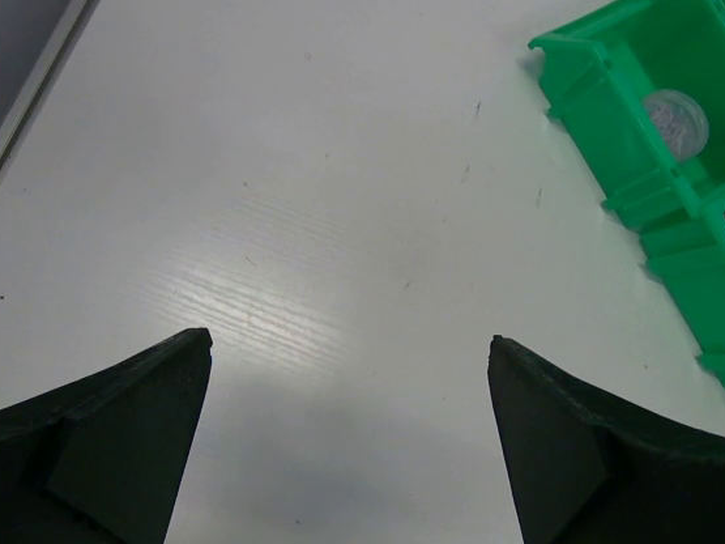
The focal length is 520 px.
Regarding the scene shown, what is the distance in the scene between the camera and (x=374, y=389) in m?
0.365

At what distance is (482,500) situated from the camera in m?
0.363

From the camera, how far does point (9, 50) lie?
0.376 metres

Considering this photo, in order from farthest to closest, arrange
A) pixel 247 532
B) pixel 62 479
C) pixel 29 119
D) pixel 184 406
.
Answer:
pixel 29 119 > pixel 247 532 > pixel 184 406 > pixel 62 479

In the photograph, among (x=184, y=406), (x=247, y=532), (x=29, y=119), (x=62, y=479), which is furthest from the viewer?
(x=29, y=119)

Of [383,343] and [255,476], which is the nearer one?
[255,476]

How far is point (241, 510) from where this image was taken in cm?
33.6

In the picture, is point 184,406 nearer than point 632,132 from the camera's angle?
Yes

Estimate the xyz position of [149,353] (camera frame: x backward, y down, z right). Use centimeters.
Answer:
(-12.0, 1.9, -5.0)

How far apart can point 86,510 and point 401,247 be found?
0.318 metres

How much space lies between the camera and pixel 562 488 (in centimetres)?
9.1

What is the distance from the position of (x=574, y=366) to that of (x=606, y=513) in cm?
34.6

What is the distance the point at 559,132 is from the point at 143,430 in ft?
1.358

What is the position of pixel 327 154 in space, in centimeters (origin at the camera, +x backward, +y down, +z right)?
(-39.1, -8.8, -2.7)

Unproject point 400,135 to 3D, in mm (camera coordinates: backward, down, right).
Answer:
(-404, -107, 30)

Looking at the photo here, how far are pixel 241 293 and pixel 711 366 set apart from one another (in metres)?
0.373

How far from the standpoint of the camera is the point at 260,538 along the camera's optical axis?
334mm

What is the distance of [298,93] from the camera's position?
39.6 cm

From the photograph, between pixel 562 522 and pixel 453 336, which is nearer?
pixel 562 522

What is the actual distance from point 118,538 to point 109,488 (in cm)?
1.2

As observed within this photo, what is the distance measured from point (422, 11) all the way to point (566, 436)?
16.48 inches

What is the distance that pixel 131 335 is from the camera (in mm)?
344

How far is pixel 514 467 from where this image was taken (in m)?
0.121
